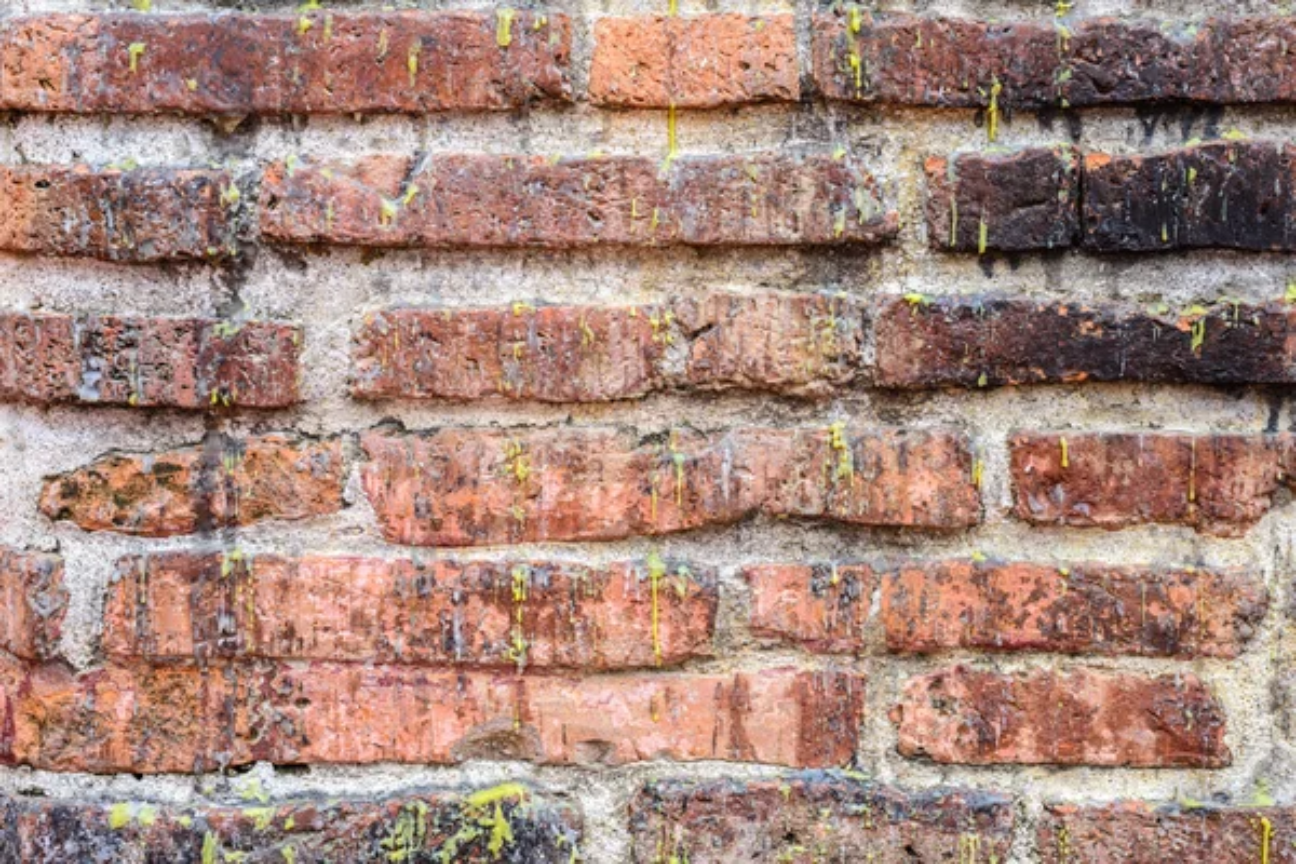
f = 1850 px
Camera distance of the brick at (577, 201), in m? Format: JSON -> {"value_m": 0.789}
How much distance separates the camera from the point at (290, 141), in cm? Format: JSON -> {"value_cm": 79.7}
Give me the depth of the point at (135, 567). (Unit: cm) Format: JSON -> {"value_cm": 79.6}
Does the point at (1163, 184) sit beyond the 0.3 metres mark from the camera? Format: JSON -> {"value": true}
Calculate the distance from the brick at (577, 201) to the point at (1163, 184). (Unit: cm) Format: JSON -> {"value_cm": 25.1}
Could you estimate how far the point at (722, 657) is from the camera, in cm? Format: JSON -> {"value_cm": 80.0}
